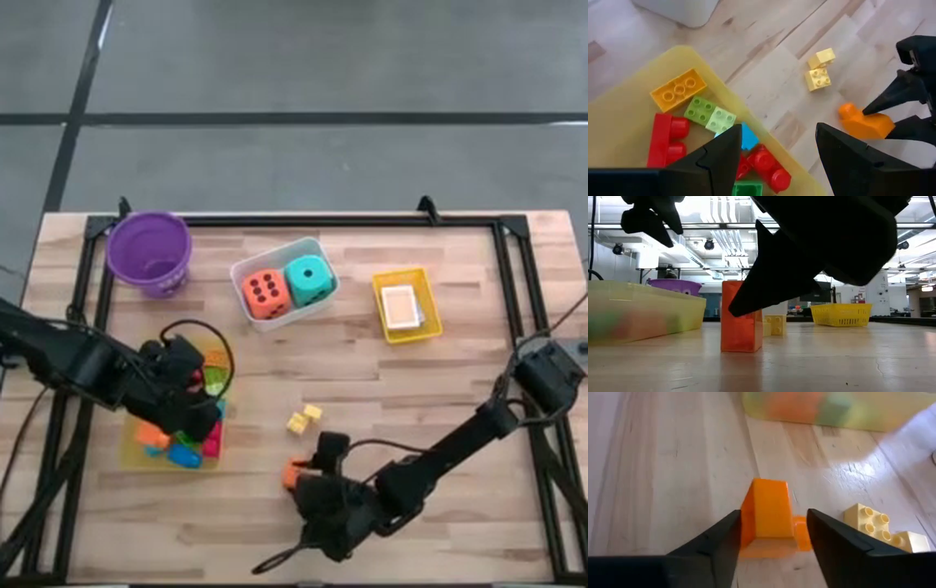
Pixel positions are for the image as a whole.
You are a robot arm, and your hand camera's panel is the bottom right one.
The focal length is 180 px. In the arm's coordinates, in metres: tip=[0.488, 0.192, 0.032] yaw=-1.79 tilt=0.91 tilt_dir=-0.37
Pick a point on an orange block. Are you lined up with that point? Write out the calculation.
Orange block: pixel (766, 513)
Going straight down, the gripper lands at: (778, 518)
Offset right in the image ≈ -0.013 m
Offset up in the image ≈ -0.007 m (as if seen from straight overhead; perspective puts the point's pixel above the landing spot)
Image right, in the arm's axes = (cos(yaw), sin(yaw)) = (cos(-1.79), sin(-1.79)) = (-0.217, -0.976)
Image up, in the arm's axes = (-sin(yaw), cos(yaw)) = (0.976, -0.217)
Move = offset right · image right + offset up · image up = -0.013 · (-0.217, -0.976) + (-0.007) · (0.976, -0.217) = (-0.004, 0.014) m
New position = tip + move = (0.488, 0.192) + (-0.004, 0.014) = (0.484, 0.206) m
Distance to move = √((-0.004)² + 0.014²) = 0.015 m
Lined up (within 0.02 m)? 0.015 < 0.02, so yes
